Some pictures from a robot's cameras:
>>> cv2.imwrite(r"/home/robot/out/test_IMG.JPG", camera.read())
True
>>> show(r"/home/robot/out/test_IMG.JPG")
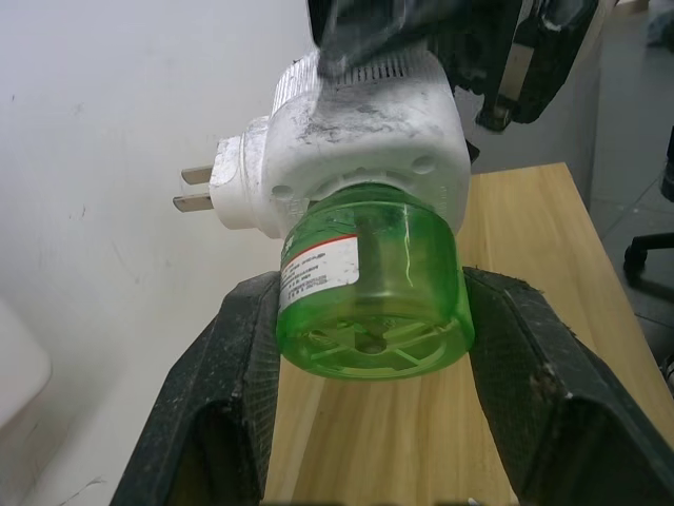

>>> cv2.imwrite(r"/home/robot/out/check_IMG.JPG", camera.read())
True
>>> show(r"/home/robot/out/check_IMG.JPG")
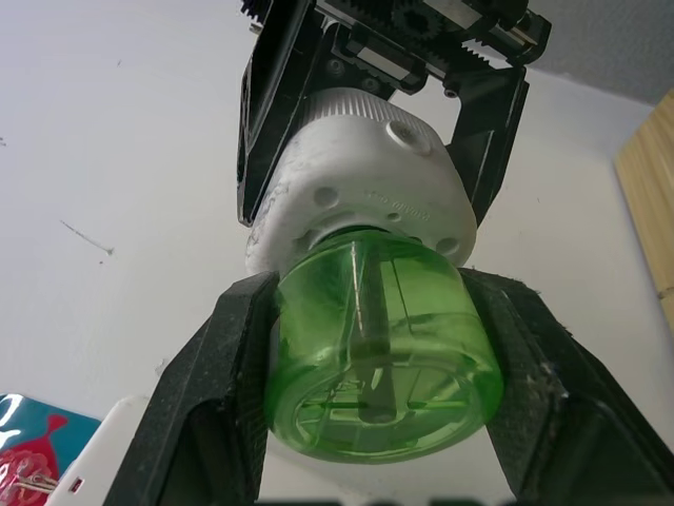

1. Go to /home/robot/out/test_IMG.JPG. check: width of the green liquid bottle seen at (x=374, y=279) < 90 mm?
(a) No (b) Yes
(b)
